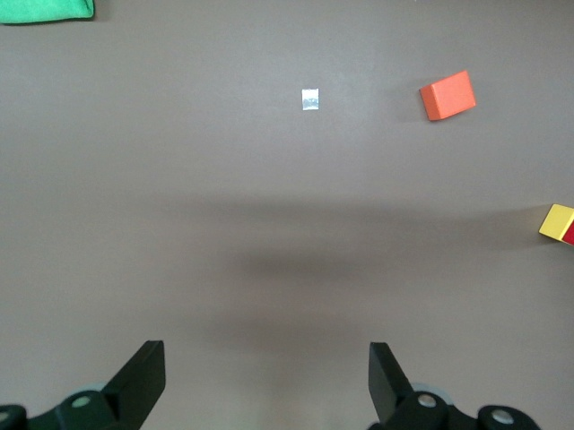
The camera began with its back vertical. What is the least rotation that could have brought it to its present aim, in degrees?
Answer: 77
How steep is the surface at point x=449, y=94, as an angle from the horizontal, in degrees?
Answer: 2
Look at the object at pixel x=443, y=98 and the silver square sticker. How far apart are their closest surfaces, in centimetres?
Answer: 14.4
